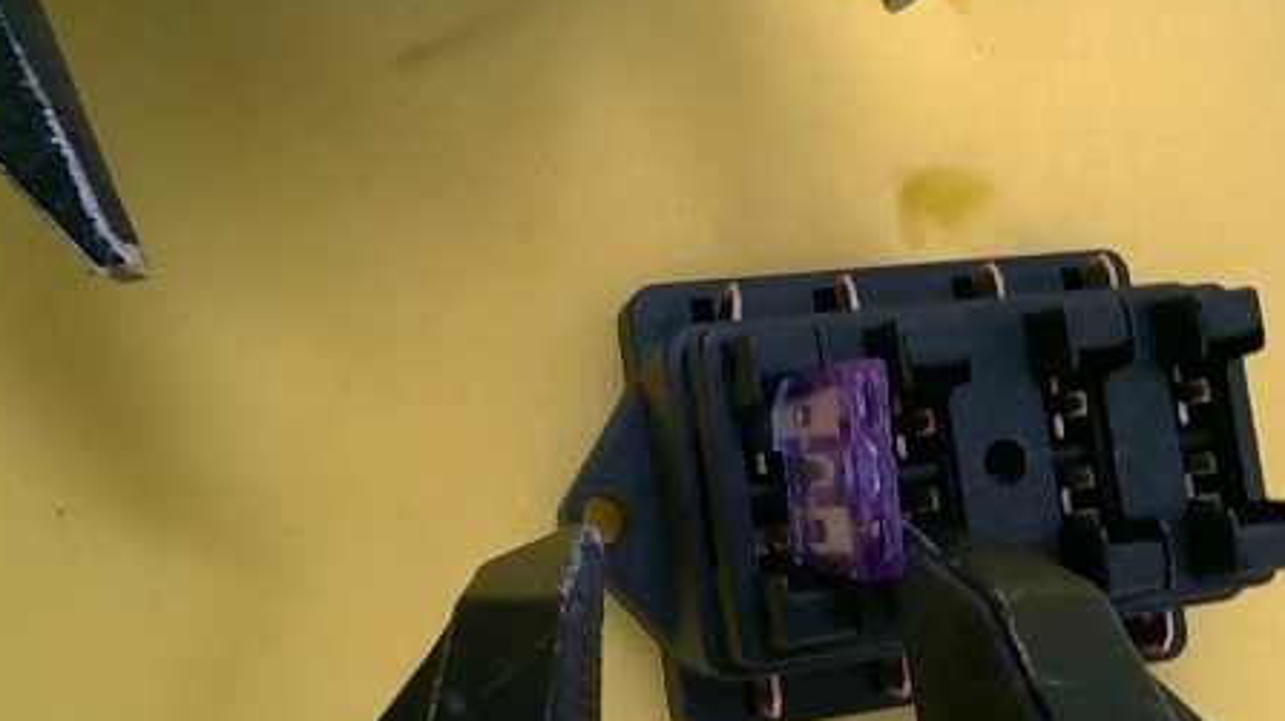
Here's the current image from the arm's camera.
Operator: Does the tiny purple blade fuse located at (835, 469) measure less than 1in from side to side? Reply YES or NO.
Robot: YES
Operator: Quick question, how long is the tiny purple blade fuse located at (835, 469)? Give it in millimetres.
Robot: It's 22mm long.
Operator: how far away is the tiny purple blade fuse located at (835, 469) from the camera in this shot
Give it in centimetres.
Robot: 11.5cm, roughly.
